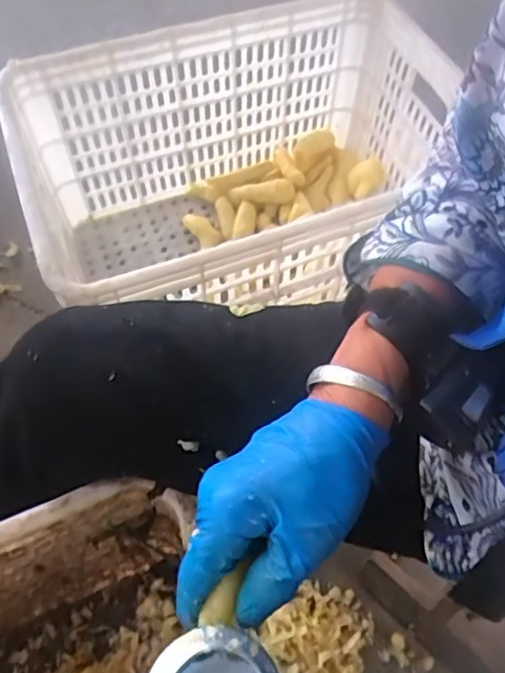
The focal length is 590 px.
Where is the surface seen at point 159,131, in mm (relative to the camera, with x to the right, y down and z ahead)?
(-135, -298, 835)

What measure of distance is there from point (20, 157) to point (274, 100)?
41.2 centimetres

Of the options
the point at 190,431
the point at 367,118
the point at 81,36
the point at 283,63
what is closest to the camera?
the point at 190,431

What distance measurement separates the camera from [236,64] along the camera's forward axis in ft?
2.59

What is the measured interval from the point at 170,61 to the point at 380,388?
60.0cm

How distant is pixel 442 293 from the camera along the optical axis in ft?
1.10

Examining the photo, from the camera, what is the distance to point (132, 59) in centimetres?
71.4

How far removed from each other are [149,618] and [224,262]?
15.15 inches

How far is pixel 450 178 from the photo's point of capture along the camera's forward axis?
1.156 feet

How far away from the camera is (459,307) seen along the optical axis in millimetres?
344

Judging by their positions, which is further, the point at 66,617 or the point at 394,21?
the point at 394,21

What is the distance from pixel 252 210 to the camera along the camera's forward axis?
2.906 feet

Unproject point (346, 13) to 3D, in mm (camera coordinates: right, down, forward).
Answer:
(131, -450, 781)

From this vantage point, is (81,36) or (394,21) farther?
(81,36)

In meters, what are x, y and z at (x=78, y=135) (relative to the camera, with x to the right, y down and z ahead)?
(-0.237, -0.276, 0.789)

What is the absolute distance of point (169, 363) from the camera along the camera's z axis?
398mm

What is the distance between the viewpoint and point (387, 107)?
2.749 ft

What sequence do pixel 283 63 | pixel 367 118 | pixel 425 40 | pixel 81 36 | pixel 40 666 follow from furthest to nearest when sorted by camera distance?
pixel 81 36 → pixel 367 118 → pixel 283 63 → pixel 425 40 → pixel 40 666

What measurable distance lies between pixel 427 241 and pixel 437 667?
50.3 centimetres

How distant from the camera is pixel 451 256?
13.12 inches

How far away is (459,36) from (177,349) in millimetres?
1455

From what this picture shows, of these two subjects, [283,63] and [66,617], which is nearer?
[66,617]

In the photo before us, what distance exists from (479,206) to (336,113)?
0.65 meters
